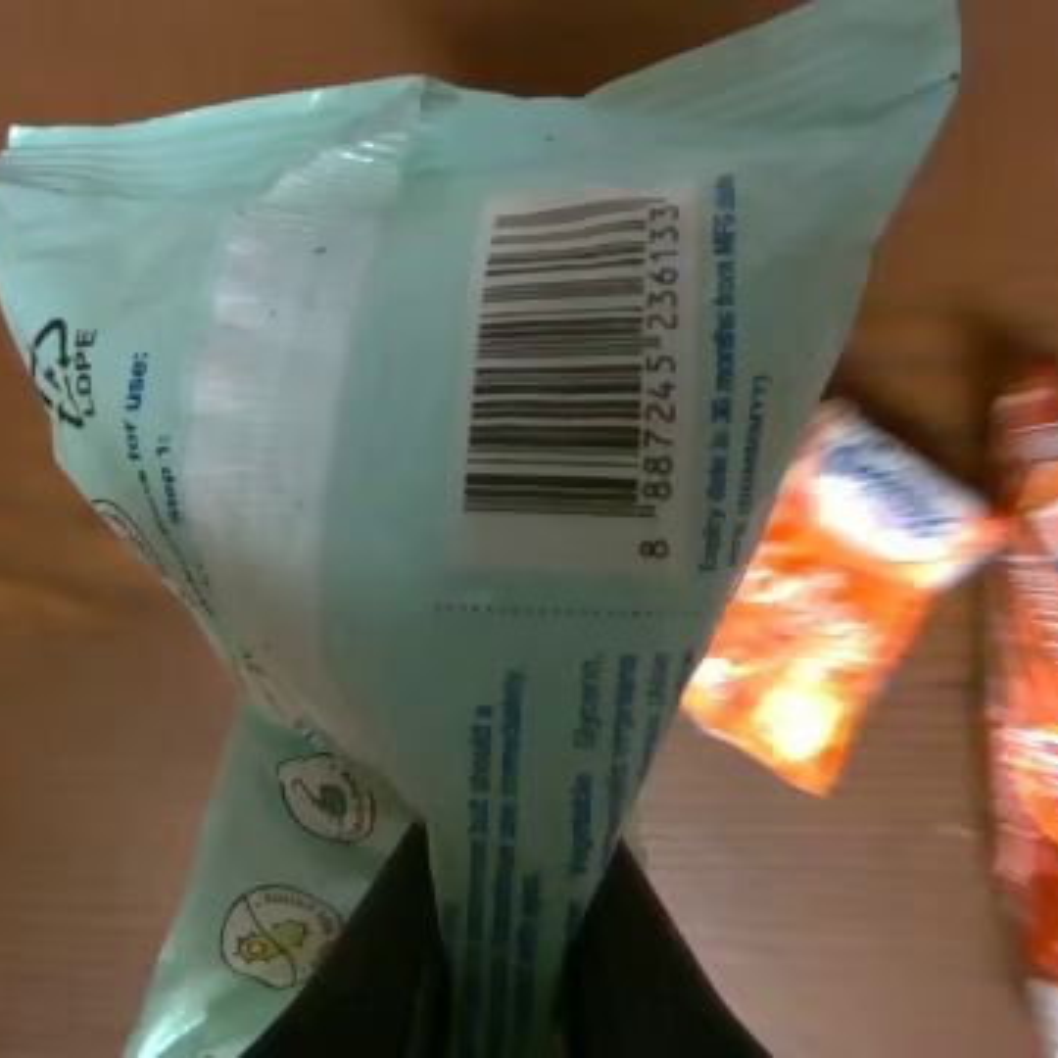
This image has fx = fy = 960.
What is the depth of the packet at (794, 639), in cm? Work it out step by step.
True size ≈ 7.3 cm
Edge pixels: (727, 738), (919, 460)
Apparent size = √((919 − 727)² + (738 − 460)²) = 338 px
Distance = focal length × true size / apparent size = 960 × 7.3 / 338 = 20.7 cm
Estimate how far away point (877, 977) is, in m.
0.24
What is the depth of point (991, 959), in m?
0.24
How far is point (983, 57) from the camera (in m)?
0.23
